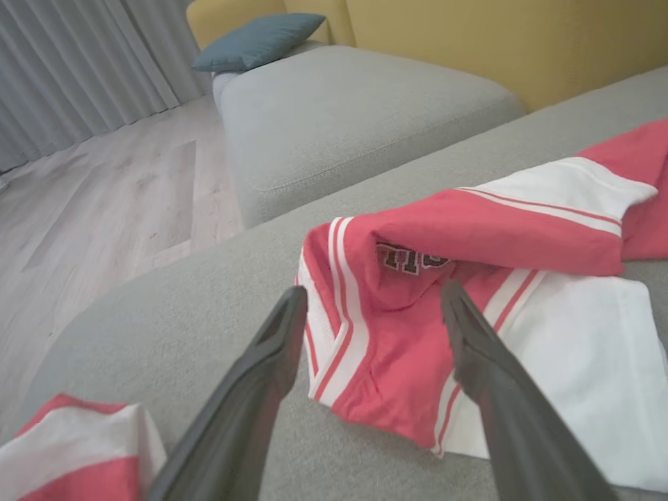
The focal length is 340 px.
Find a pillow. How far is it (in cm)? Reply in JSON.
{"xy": [257, 42], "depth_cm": 136.8}
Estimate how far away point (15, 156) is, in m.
2.785
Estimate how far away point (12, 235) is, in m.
1.604
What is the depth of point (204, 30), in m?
2.225
